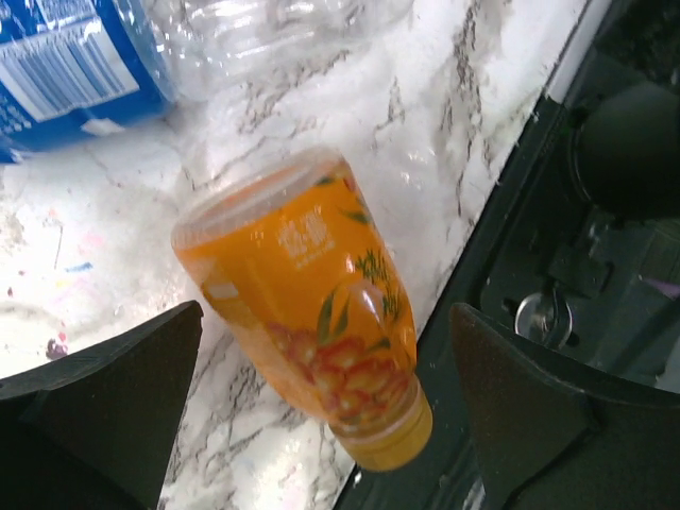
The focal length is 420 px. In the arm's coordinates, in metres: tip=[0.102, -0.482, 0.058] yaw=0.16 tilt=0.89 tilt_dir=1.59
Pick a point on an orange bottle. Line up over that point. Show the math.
Orange bottle: at (284, 254)
Where the gripper would land: (324, 312)
Error right in the image ≈ -0.015 m
Error up in the image ≈ 0.021 m
Image right, in the arm's axes = (cos(yaw), sin(yaw)) = (cos(0.16), sin(0.16)) = (0.987, 0.159)
Image up, in the arm's axes = (-sin(yaw), cos(yaw)) = (-0.159, 0.987)
Move = error right × image right + error up × image up = -0.015 × (0.987, 0.159) + 0.021 × (-0.159, 0.987) = (-0.018, 0.018) m
Target = tip + move = (0.102, -0.482) + (-0.018, 0.018) = (0.084, -0.464) m
Distance to move = √((-0.018)² + 0.018²) = 0.025 m
Already lined up (within 0.02 m)? 0.025 ≥ 0.02, so no
